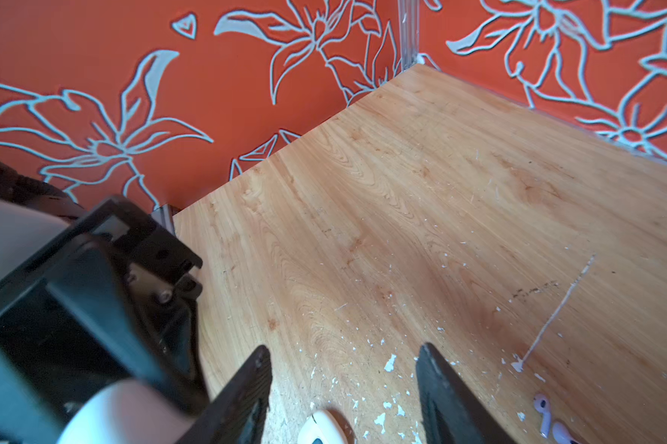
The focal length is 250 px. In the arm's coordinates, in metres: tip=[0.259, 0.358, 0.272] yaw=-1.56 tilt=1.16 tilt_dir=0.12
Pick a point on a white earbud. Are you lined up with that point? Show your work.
White earbud: pixel (540, 399)
Where the gripper would land if lowered vertically: (397, 407)
Gap right in the picture ≈ 0.147 m
Gap up in the picture ≈ 0.002 m
Picture right, in the arm's axes = (cos(yaw), sin(yaw)) = (cos(-1.56), sin(-1.56)) = (0.011, -1.000)
Picture up, in the arm's axes = (-sin(yaw), cos(yaw)) = (1.000, 0.011)
Move = gap right × picture right + gap up × picture up = 0.147 × (0.011, -1.000) + 0.002 × (1.000, 0.011) = (0.004, -0.147) m
Target = tip + move = (0.259, 0.358) + (0.004, -0.147) = (0.263, 0.211) m
Distance to move = √(0.004² + (-0.147)²) = 0.147 m
Lined up (within 0.02 m)? 0.147 ≥ 0.02, so no
